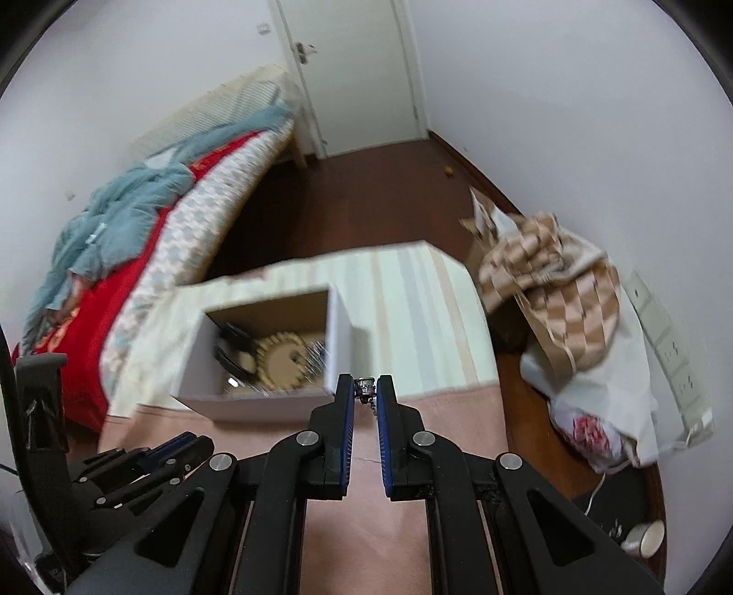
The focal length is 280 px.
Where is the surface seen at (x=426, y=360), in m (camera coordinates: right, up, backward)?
(0.065, -0.052, -0.287)

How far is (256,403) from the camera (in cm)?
23.0

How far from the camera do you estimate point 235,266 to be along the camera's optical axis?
1279 mm

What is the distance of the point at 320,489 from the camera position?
0.205ft

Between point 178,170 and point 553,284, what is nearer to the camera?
point 553,284

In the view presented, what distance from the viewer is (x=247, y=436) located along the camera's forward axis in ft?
0.88

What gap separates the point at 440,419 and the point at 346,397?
0.566 feet

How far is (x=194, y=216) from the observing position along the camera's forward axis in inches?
26.85

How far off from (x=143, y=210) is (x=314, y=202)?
105.8cm

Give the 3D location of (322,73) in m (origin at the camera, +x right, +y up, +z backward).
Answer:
(-0.304, 1.734, -1.505)

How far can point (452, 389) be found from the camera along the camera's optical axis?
10.26 inches

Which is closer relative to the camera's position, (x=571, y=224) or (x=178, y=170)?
(x=571, y=224)

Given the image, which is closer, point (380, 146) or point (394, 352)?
point (394, 352)

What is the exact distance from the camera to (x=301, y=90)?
62.41 inches

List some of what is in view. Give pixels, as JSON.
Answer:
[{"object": "fine chain necklace", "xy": [365, 387]}]

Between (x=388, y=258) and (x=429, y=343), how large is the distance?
15.0 cm

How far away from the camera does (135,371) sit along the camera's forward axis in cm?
35.5

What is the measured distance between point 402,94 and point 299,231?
1434 mm
